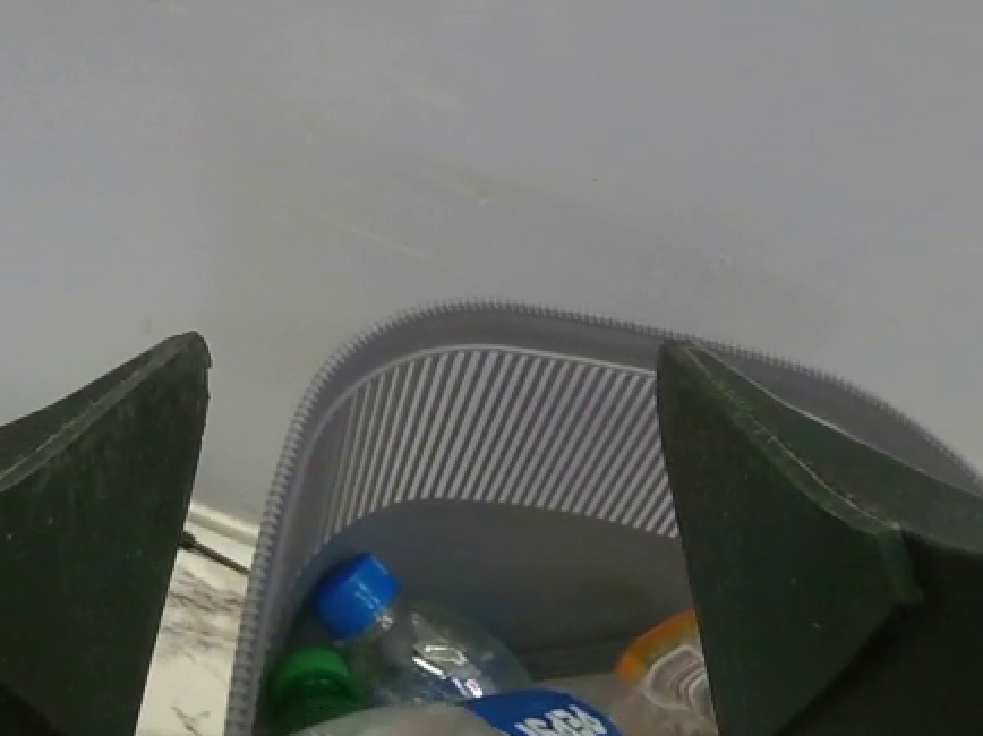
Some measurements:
Operator: State the distance between the gripper fingertips and the blue-capped bottle at (x=415, y=653). Report lengths in cm.
Robot: about 22.3 cm
